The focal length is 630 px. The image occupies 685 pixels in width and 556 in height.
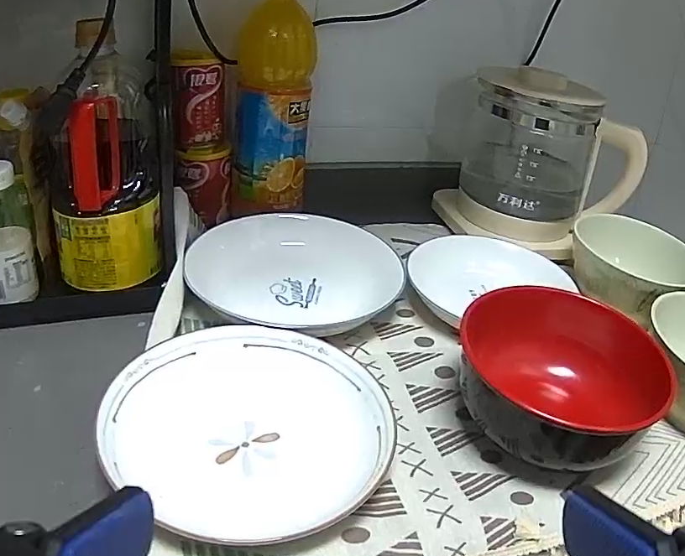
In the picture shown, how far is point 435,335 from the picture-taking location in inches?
21.90

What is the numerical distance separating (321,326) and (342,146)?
335 mm

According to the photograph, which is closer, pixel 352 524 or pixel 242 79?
pixel 352 524

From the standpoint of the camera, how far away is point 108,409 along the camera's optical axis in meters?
0.396

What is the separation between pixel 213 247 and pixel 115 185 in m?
0.123

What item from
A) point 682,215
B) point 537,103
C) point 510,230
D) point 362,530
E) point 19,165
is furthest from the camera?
point 682,215

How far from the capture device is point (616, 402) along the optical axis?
449 mm

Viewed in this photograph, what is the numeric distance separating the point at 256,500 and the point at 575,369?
0.914ft

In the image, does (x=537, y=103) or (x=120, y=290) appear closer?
(x=120, y=290)

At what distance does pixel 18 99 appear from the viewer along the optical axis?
0.476 meters

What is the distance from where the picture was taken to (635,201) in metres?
0.977

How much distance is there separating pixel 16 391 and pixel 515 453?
384mm

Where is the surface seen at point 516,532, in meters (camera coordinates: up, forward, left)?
(-0.165, 0.374, -0.114)

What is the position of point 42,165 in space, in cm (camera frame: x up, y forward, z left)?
(10.7, 51.6, 27.1)

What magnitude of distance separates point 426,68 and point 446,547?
0.577 metres

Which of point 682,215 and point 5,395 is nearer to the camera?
point 5,395

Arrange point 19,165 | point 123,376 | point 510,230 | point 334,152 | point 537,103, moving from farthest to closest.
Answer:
point 334,152 → point 510,230 → point 537,103 → point 19,165 → point 123,376

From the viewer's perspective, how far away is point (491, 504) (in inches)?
15.35

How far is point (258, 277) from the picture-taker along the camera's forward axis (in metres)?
0.600

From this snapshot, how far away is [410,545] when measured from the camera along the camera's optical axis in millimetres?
358

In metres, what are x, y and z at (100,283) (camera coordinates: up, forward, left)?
(-0.002, 0.523, 0.213)

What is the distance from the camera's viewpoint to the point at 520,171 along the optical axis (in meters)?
0.647

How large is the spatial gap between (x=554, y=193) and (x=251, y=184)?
329 mm
